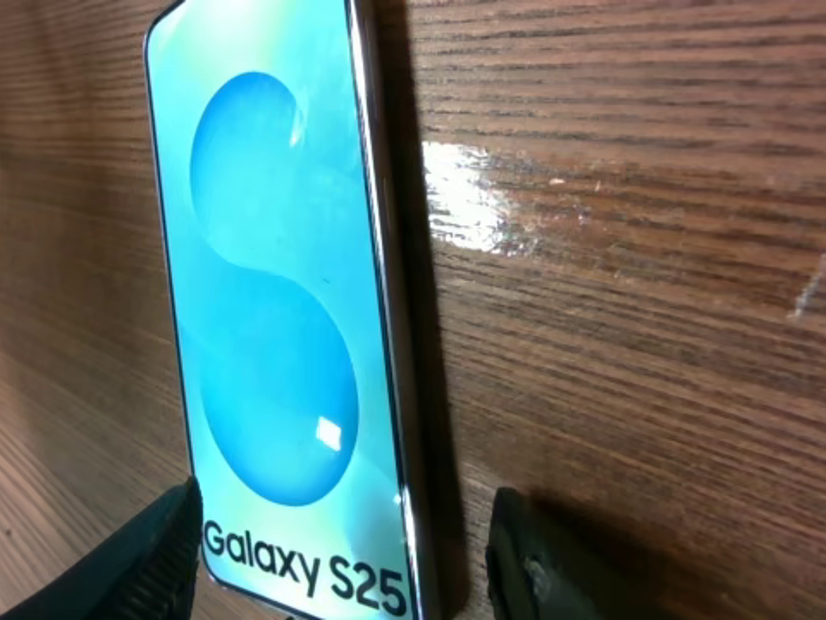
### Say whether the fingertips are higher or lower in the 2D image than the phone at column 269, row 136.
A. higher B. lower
B

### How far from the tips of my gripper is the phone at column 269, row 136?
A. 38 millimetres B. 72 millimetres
B

